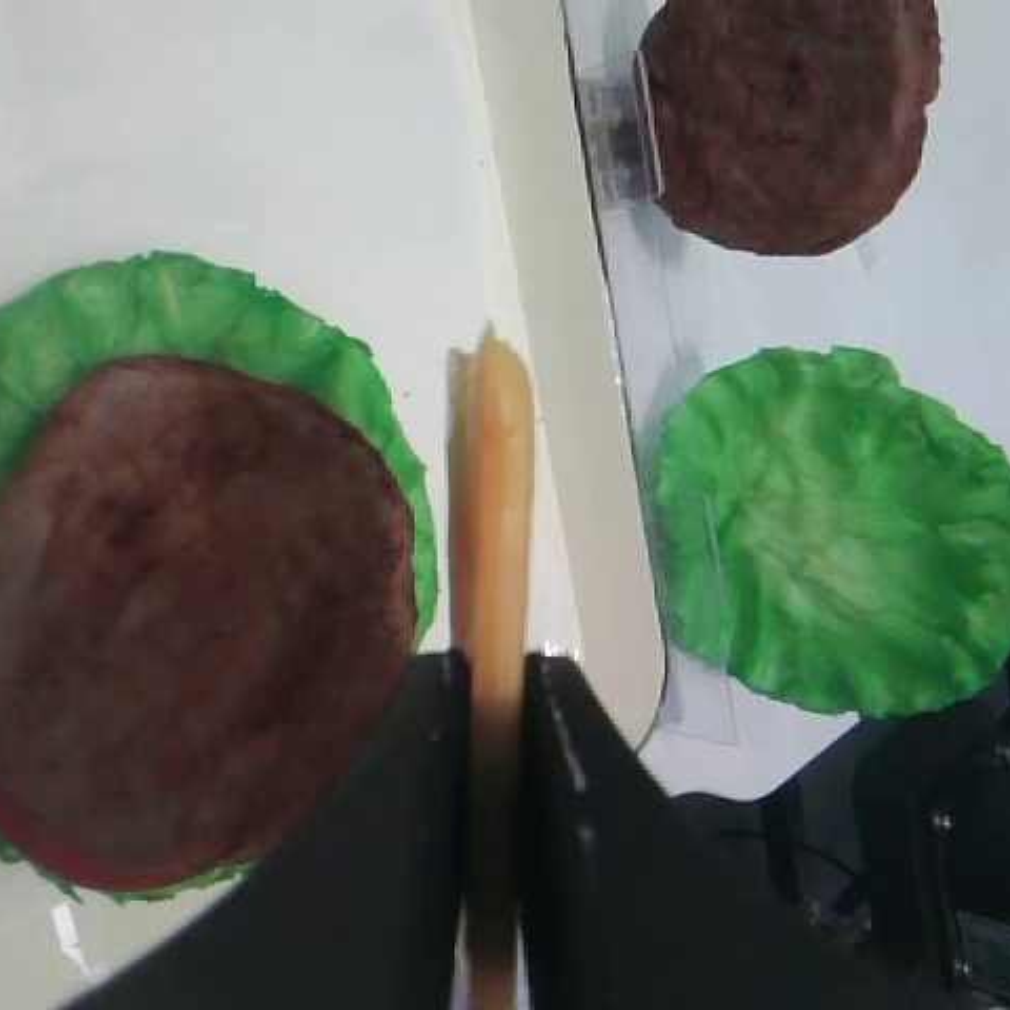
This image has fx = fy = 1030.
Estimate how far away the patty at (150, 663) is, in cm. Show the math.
True span ~ 9.1 cm
Endpoints: (28, 853), (318, 404)
Span in pixels = sqrt((318 - 28)**2 + (853 - 404)**2) = 535 px
Distance = focal length * true span / span in pixels = 1030 * 9.1 / 535 = 17.5 cm
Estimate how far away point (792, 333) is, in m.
0.394
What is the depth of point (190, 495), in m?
0.180
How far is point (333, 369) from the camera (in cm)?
22.0
